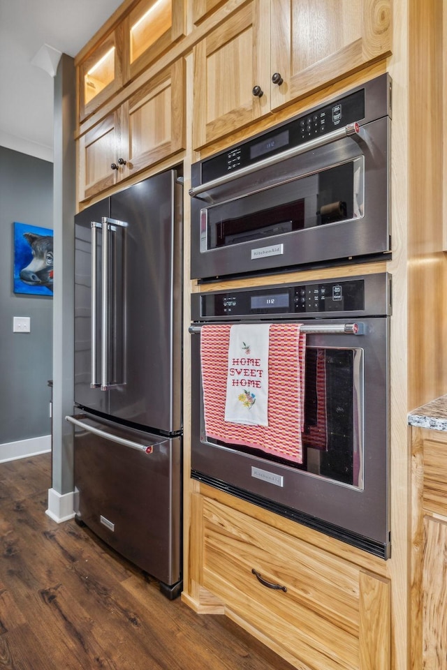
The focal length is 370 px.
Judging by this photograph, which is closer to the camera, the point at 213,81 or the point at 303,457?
the point at 303,457

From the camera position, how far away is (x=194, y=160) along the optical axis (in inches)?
57.2

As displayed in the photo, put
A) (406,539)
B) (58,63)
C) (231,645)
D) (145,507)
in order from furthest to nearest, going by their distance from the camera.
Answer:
(58,63), (145,507), (231,645), (406,539)

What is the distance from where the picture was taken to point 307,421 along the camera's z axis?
1.08 meters

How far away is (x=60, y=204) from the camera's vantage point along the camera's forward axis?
2.21m

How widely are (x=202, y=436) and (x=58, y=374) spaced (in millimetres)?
1223

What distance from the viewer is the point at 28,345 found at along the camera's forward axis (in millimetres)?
3270

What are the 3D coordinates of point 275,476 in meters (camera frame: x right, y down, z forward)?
(0.16, 0.44, 1.15)

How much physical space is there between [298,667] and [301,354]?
0.96 metres

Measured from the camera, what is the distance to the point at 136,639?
1327mm

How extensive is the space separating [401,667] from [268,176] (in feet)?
4.53

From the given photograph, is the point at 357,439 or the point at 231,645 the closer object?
the point at 357,439

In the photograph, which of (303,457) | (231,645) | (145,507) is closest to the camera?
(303,457)

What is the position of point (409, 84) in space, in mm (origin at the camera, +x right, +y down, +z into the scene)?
(460, -620, 921)

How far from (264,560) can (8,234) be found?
10.4 feet

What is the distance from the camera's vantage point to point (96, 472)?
192 cm

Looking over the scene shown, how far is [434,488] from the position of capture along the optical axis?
0.90 m

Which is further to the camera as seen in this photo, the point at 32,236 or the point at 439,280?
the point at 32,236

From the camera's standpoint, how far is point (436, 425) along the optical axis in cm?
88

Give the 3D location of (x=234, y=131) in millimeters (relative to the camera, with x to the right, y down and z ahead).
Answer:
(38, -708, 1297)

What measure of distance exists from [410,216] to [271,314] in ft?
1.52

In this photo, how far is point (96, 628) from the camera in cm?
138

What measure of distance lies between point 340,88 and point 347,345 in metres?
0.71
